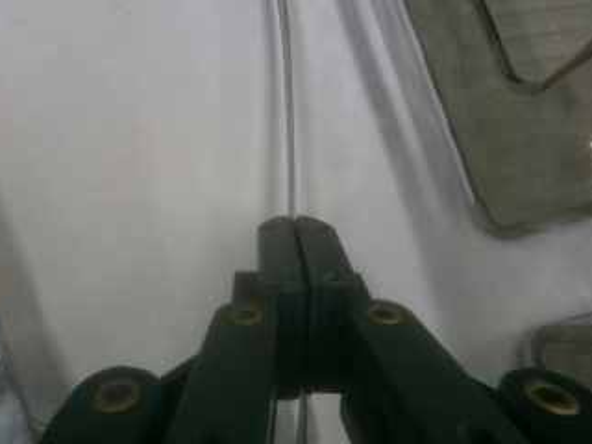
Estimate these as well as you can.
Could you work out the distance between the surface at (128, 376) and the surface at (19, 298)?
2.8 inches
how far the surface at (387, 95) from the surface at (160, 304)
4.1 inches
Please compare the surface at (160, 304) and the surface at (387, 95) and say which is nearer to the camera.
the surface at (160, 304)
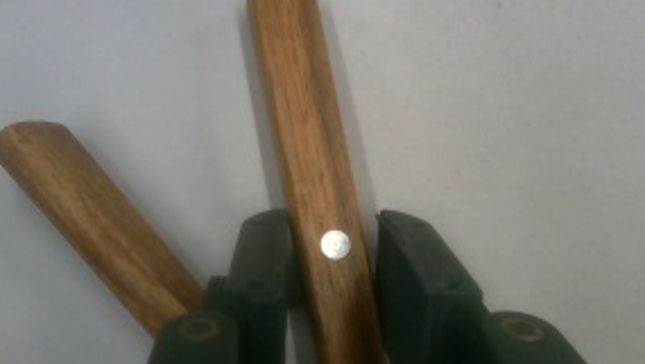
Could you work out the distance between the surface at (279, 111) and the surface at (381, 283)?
1.4 inches
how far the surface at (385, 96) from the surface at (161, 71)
2.1 inches
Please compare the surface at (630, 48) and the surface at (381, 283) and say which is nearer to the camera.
the surface at (381, 283)
